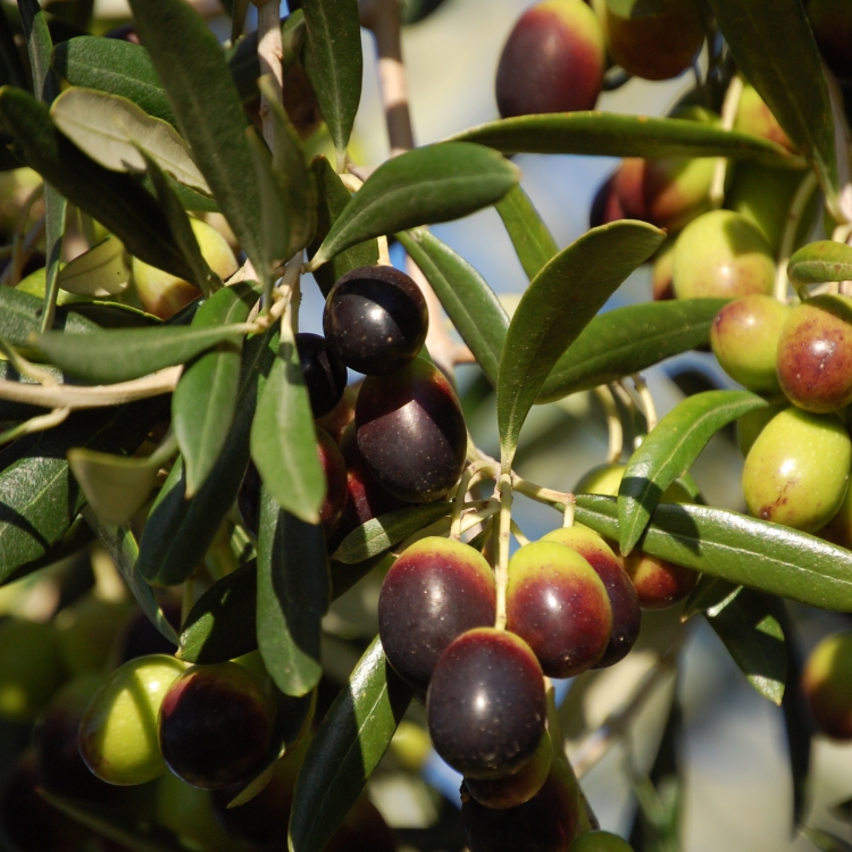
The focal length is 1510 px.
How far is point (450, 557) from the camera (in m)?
0.215
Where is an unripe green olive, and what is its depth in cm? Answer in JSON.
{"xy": [128, 721], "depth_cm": 25.4}
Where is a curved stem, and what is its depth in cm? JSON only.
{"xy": [792, 232], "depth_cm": 29.0}
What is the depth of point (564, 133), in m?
0.228
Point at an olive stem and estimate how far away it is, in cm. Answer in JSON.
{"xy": [503, 546], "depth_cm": 21.9}
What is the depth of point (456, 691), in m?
0.200
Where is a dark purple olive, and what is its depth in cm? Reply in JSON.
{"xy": [411, 432], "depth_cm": 22.3}
